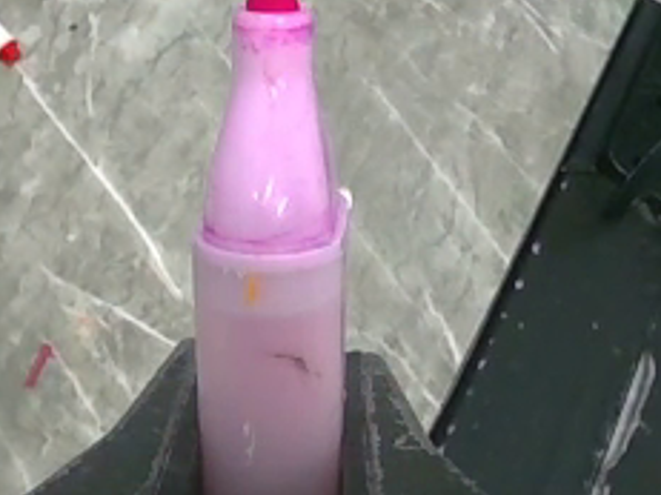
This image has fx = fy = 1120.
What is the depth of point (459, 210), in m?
0.462
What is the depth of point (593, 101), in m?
0.522
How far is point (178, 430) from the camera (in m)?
0.111
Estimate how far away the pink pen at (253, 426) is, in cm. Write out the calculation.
True span ≈ 1.3 cm
Opposite edges: (202, 426), (339, 428)
Apparent span = √((339 − 202)² + (428 − 426)²) = 137 px
Distance = focal length × true span ÷ apparent span = 1120 × 1.3 ÷ 137 = 10.6 cm
